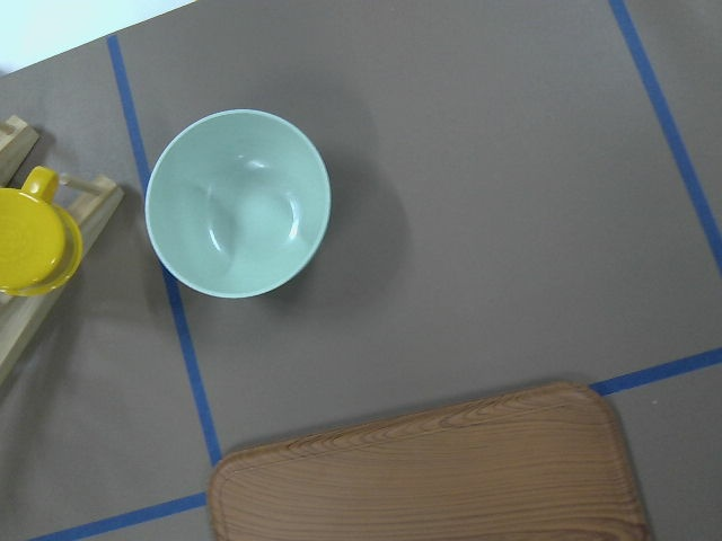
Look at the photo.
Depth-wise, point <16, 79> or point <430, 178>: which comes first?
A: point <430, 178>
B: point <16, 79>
A

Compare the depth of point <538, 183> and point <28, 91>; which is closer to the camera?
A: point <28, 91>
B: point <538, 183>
B

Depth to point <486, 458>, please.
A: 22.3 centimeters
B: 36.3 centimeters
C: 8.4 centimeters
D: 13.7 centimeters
B

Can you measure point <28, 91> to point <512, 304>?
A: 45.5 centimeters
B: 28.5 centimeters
A

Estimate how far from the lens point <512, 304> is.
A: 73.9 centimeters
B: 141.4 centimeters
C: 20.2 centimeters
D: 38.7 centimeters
D

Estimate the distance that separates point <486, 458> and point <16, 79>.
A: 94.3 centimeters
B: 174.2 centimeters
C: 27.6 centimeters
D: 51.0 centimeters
D

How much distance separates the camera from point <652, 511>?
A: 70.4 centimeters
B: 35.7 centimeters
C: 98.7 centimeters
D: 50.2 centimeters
B

